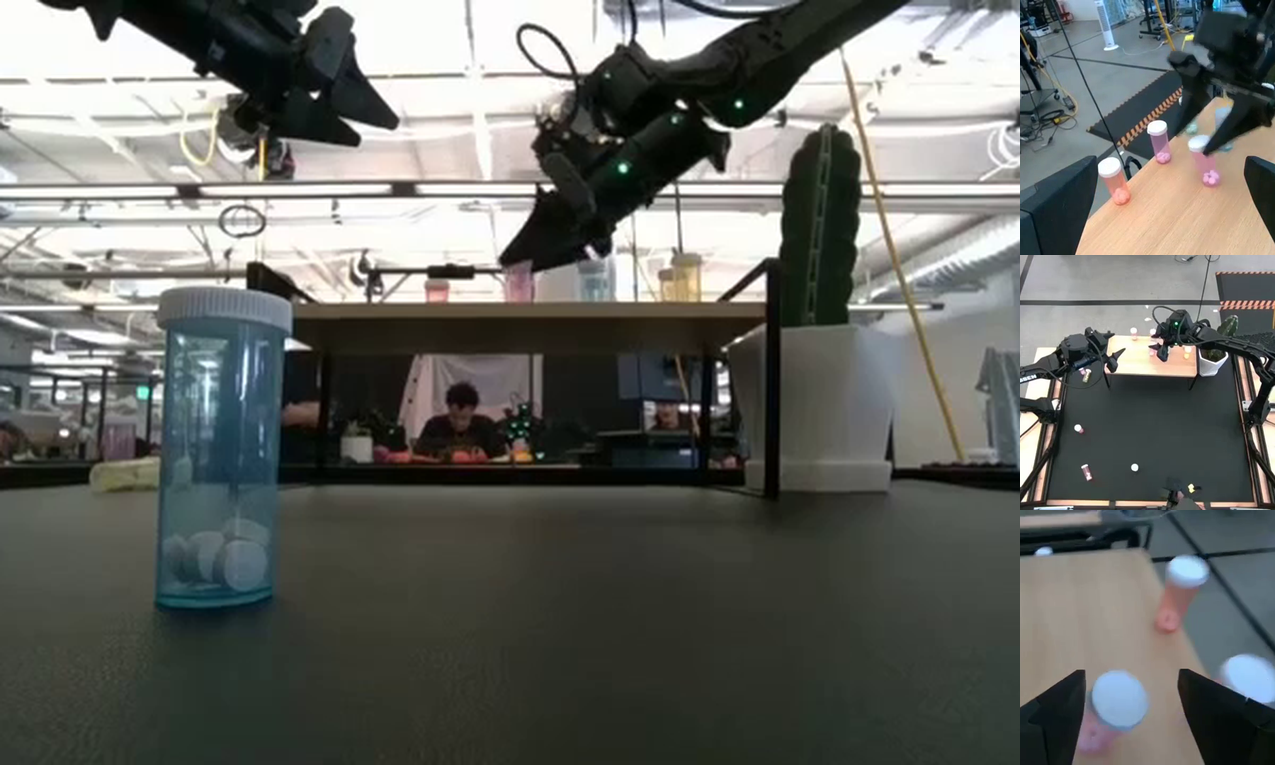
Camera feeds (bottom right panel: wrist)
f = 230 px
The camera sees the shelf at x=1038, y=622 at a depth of 190mm.
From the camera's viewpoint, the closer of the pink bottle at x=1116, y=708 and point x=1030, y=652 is the pink bottle at x=1116, y=708.
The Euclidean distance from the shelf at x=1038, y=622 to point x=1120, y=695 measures 127mm.
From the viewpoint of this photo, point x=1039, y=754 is 51mm away.
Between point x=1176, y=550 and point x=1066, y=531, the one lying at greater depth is point x=1176, y=550.
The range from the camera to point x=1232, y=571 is 2072mm.
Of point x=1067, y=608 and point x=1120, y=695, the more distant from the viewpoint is point x=1067, y=608.
